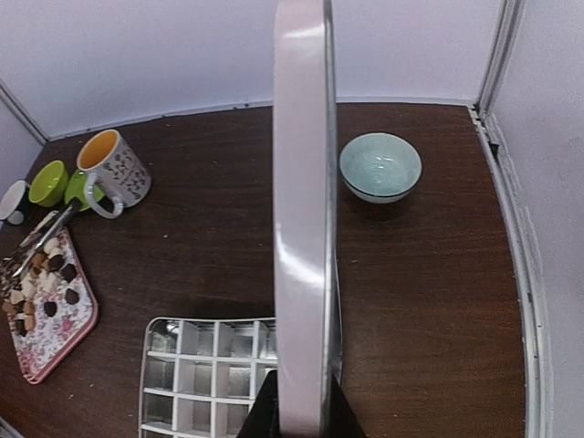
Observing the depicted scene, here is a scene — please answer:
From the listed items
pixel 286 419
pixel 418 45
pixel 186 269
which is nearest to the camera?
pixel 286 419

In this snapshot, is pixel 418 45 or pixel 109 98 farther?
pixel 109 98

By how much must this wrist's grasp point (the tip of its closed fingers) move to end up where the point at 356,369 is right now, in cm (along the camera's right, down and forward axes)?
(6.7, 11.9, 22.9)

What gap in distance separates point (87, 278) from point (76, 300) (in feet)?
0.148

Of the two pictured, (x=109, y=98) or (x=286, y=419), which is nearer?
(x=286, y=419)

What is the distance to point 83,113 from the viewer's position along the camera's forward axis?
649mm

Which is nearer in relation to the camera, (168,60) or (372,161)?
(372,161)

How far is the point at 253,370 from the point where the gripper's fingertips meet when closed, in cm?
22.2

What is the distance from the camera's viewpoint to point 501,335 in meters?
0.307

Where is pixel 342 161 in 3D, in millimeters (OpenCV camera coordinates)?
(61, -74, 404)

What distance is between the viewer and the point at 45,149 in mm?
694

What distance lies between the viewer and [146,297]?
0.407 metres

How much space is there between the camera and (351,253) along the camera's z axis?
1.308 feet

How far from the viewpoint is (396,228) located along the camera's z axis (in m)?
0.406

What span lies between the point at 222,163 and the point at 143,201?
15.7 cm

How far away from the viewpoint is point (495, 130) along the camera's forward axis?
0.501m

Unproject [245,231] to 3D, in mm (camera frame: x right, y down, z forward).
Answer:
(-72, 20, 440)

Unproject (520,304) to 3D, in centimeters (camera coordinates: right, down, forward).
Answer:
(29.3, 11.4, 32.0)

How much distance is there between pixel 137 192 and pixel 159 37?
30.0 centimetres

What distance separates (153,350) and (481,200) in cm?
49.0

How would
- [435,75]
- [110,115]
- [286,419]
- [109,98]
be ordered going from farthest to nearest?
[110,115] > [109,98] > [435,75] > [286,419]

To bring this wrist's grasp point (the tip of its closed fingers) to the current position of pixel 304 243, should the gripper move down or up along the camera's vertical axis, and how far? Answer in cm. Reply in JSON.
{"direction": "up", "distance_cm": 5.0}

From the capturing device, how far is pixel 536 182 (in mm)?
381

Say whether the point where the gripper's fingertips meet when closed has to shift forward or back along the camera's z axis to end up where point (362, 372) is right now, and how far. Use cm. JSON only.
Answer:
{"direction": "forward", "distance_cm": 22.6}

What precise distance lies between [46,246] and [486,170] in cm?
79.6

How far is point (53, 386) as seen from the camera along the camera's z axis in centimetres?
34.2
